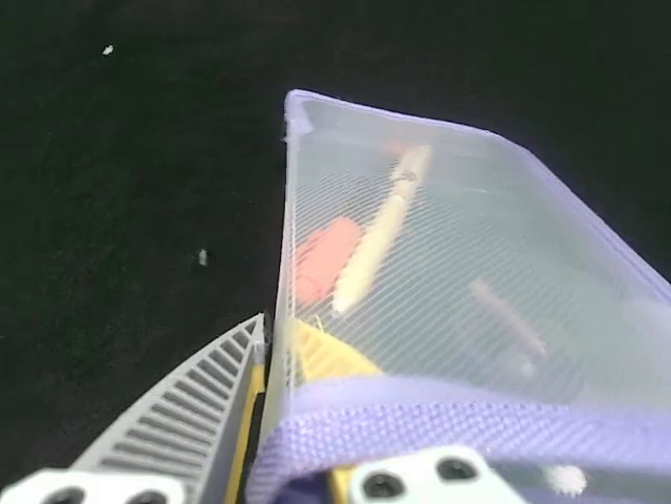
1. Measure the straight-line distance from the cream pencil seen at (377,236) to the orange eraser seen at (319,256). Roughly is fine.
3 cm
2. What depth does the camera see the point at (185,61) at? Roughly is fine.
24 cm
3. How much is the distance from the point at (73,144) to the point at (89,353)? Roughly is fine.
10 cm
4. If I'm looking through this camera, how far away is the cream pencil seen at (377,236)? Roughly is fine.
23 cm
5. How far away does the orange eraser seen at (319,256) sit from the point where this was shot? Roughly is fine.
21 cm
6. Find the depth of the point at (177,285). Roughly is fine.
24 cm
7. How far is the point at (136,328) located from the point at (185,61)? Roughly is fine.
14 cm
